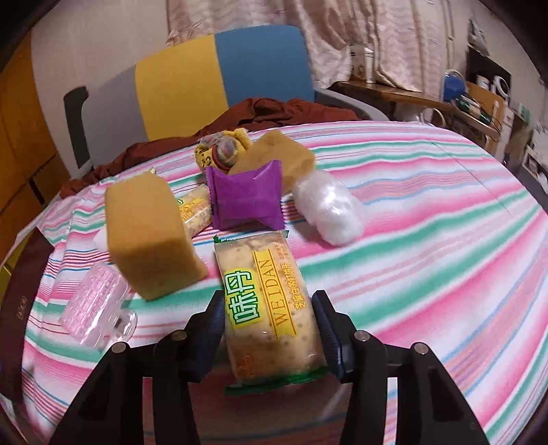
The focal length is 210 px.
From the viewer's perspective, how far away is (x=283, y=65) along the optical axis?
0.659 meters

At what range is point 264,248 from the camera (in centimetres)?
13.7

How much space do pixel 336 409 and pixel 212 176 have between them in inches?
7.25

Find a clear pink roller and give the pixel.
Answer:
[96,308]

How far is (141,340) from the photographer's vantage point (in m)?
0.116

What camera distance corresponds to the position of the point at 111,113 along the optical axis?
0.637 m

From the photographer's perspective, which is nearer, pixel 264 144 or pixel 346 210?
pixel 346 210

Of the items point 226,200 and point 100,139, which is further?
point 100,139

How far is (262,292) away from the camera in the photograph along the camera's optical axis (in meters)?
0.112

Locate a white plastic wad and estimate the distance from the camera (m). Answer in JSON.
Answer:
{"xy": [329, 209], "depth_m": 0.143}

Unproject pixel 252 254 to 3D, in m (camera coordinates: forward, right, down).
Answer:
(0.133, -0.010, 0.010)

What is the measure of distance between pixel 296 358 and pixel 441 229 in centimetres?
17.0

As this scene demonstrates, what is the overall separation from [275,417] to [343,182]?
0.708 ft

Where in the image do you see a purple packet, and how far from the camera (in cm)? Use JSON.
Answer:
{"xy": [248, 199], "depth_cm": 16.0}

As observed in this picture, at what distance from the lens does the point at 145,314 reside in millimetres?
131

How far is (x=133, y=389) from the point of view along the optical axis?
0.049 m

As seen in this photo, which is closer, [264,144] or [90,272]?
[90,272]

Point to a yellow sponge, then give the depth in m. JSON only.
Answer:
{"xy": [147, 236], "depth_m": 0.084}

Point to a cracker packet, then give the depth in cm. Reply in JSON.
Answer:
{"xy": [271, 308], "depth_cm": 10.5}

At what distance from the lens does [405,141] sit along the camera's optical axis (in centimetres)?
28.1

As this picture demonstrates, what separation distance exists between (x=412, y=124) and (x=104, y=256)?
2.007ft

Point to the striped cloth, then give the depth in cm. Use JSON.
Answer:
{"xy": [428, 240], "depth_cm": 14.2}

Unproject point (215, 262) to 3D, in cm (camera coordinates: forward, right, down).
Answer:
(16.0, -4.2, 1.8)
